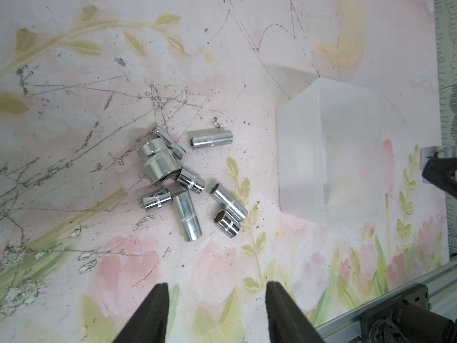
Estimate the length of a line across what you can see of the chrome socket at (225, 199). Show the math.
Real size: about 5.0 cm
Edge pixels: (213, 186), (244, 219)
Size in pixels = sqrt((244 - 213)^2 + (219 - 186)^2) = 45 px
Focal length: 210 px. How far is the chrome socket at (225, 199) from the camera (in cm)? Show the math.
Depth = focal length * real size / size in pixels = 210 * 5.0 / 45 = 23.3 cm
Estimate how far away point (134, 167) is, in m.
0.20
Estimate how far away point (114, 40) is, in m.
0.20
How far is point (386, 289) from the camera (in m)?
0.37
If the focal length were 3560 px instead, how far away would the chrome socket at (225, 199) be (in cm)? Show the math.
Depth = focal length * real size / size in pixels = 3560 * 5.0 / 45 = 395.6 cm
